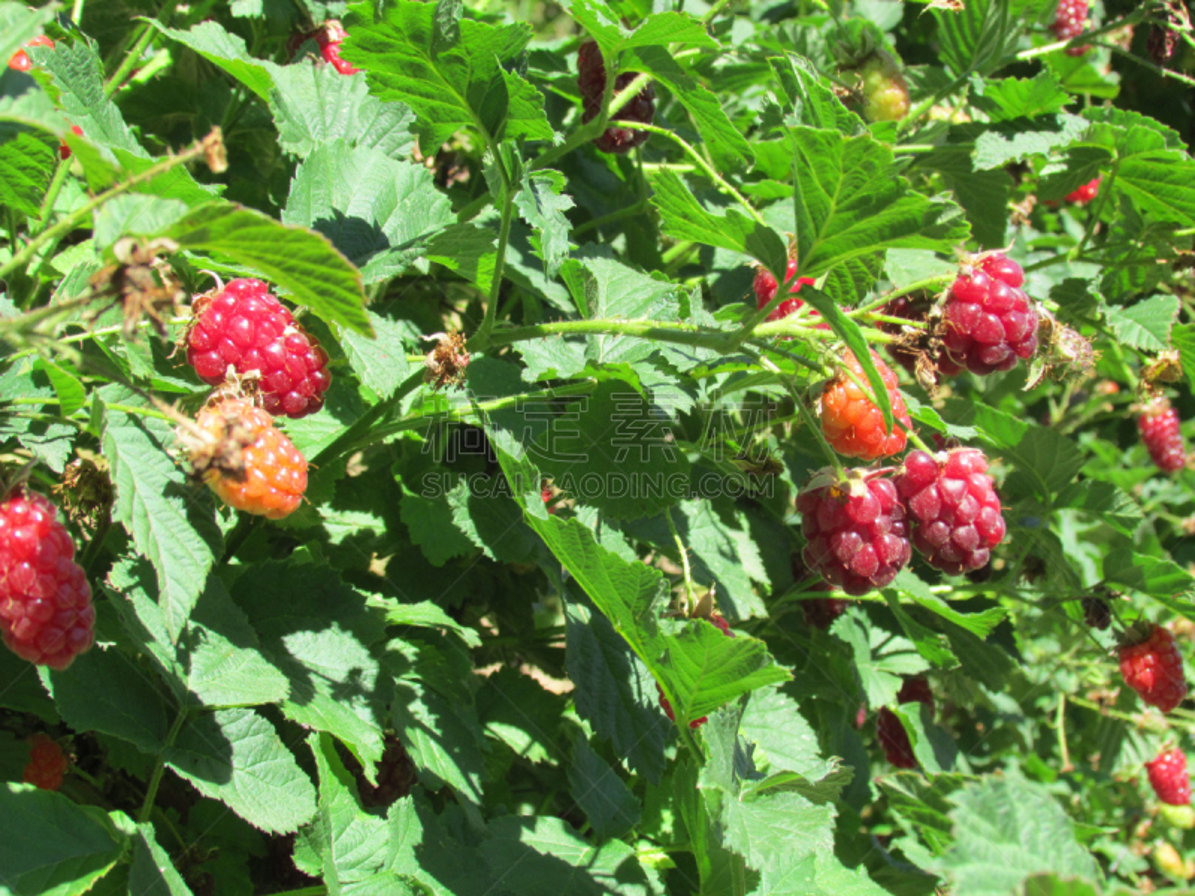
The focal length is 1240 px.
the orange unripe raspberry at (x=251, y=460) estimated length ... 0.020 m
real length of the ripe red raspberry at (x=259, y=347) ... 0.026 m
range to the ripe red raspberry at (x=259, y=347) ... 0.201 m
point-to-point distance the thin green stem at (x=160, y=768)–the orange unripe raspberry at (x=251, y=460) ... 0.066 m
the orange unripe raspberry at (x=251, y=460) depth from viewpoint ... 0.187 m
